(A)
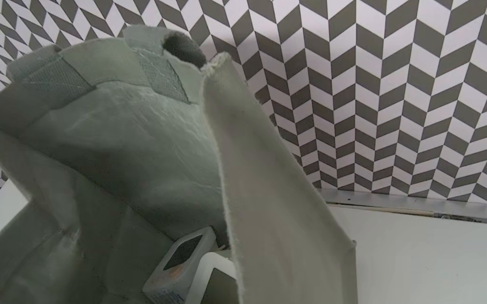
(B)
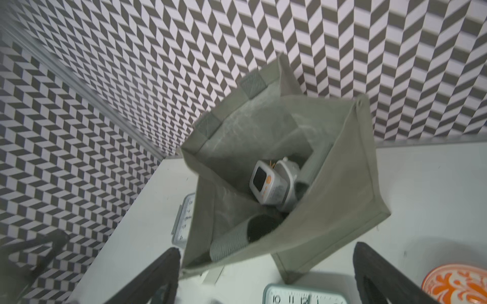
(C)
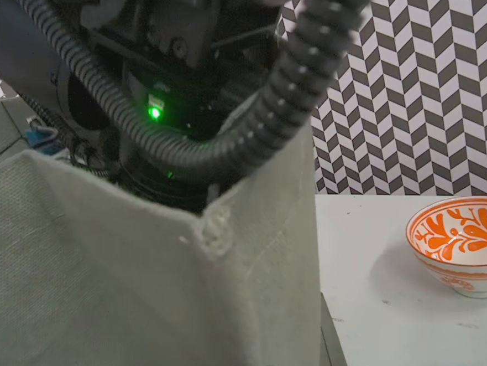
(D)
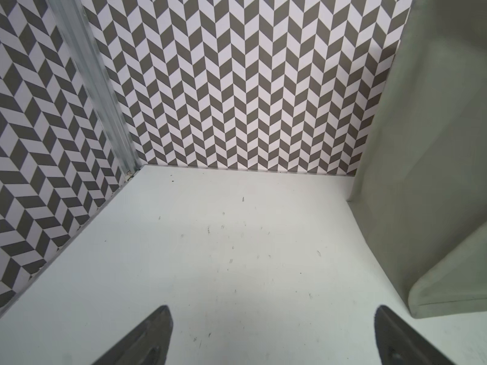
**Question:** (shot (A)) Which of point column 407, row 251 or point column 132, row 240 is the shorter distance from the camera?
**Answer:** point column 132, row 240

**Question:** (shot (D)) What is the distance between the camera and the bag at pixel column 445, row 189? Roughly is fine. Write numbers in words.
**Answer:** one hundred ninety-three millimetres

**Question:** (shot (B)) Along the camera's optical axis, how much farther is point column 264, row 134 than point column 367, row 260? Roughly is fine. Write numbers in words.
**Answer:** two hundred eighty millimetres

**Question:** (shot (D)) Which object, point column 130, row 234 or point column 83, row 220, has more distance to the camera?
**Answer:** point column 83, row 220

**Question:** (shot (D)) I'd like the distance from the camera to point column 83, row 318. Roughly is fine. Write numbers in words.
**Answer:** two hundred thirty-eight millimetres

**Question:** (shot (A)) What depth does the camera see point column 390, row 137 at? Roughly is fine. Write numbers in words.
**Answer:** three hundred seventy-six millimetres

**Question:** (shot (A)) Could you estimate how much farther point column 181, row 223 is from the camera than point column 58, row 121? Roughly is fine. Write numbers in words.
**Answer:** one hundred twenty millimetres

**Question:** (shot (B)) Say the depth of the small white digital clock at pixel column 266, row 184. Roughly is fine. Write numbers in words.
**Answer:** three hundred thirty-nine millimetres

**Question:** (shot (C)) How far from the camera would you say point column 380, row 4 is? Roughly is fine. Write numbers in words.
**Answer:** five hundred forty-five millimetres

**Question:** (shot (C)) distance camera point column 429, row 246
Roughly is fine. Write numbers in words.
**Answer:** four hundred four millimetres

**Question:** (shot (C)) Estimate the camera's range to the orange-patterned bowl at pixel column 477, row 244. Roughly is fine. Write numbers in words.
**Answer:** four hundred millimetres

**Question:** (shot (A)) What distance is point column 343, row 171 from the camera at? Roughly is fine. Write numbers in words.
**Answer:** four hundred forty-three millimetres

